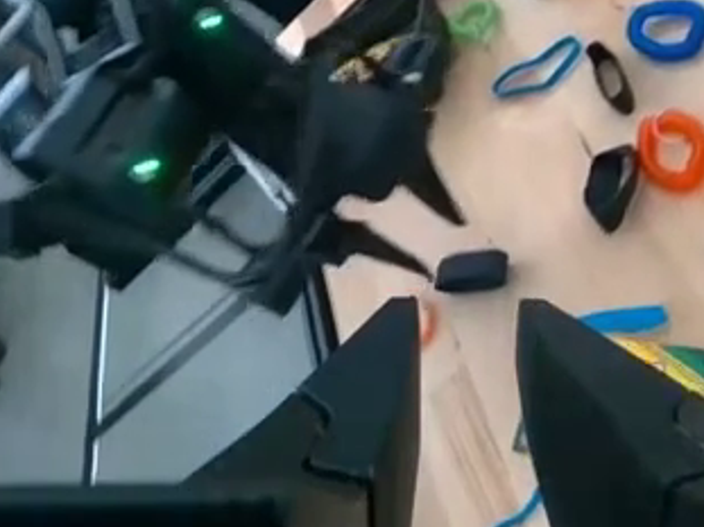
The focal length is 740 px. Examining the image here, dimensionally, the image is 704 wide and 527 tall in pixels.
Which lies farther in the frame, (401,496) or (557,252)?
(557,252)

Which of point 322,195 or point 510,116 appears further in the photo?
point 510,116

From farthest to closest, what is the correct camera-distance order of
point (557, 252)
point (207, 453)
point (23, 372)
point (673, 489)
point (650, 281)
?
1. point (23, 372)
2. point (207, 453)
3. point (557, 252)
4. point (650, 281)
5. point (673, 489)

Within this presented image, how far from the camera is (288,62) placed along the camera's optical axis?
336mm

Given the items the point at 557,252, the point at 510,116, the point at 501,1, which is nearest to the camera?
the point at 557,252

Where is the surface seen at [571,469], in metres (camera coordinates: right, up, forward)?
(0.025, -0.024, 0.085)

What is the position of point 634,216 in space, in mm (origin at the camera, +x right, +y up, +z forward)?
(168, 28, 423)

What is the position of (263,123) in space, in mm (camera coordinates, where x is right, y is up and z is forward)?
(-39, 63, 330)

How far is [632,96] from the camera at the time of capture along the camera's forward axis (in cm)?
45.9

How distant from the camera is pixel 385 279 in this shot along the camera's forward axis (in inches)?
22.07

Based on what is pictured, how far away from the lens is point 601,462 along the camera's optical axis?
0.08m

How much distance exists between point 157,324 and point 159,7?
7.910 feet

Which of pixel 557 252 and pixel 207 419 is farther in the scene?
pixel 207 419

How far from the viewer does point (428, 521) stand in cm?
44.0

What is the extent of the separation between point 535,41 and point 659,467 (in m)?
0.54

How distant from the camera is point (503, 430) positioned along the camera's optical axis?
0.43m

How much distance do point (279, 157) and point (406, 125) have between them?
6.3 cm

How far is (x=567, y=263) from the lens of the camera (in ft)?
1.46

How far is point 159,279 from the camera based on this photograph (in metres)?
2.78

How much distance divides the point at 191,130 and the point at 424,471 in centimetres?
26.2

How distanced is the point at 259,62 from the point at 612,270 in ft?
0.77

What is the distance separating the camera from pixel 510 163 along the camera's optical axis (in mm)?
516

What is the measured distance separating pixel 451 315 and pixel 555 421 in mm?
408
